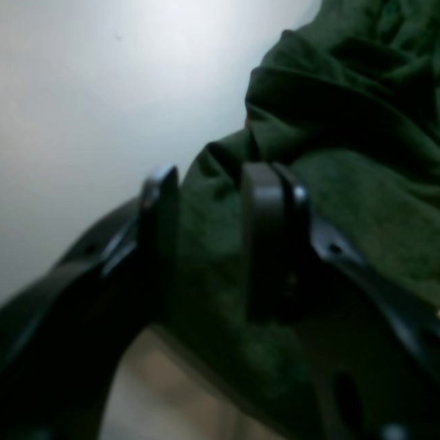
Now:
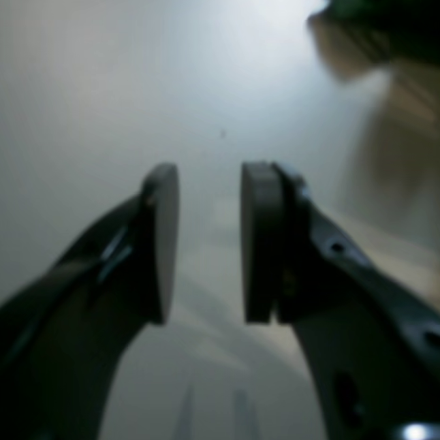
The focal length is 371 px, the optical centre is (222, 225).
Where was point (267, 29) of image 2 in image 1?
[118, 107]
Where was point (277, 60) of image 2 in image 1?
[135, 138]
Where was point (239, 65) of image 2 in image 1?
[94, 155]
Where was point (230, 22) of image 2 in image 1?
[76, 110]
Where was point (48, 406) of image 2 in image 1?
on the gripper
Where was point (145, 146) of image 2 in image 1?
[5, 278]
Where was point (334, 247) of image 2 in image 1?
on the gripper
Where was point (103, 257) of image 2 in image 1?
on the gripper
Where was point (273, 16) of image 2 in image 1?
[122, 90]
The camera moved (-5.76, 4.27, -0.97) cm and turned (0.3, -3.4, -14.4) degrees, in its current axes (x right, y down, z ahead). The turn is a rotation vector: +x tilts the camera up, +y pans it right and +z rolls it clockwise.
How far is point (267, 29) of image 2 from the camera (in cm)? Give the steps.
Same point in image 1: (118, 107)
Lens distortion: small
Without the rotation = (118, 107) rotated by (-0.3, 3.4, 14.4) degrees = (173, 91)
Shift in x = 173 − 267 = -94 px
Pixels from centre = 173 − 222 = -49 px
Depth = (focal length × move right − pixels from centre × move ahead) / shift = (371 × (-5.76) − (-49) × (-0.97)) / (-94) = (-2136.96 − 47.53) / (-94) = -2184.49 / (-94) = 23.2 cm
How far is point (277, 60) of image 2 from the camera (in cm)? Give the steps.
Same point in image 1: (135, 138)
Lens distortion: small
Without the rotation = (135, 138) rotated by (-0.3, 3.4, 14.4) degrees = (182, 125)
Shift in x = 182 − 277 = -95 px
Pixels from centre = 182 − 222 = -40 px
Depth = (focal length × move right − pixels from centre × move ahead) / shift = (371 × (-5.76) − (-40) × (-0.97)) / (-95) = (-2136.96 − 38.8) / (-95) = -2175.76 / (-95) = 22.9 cm
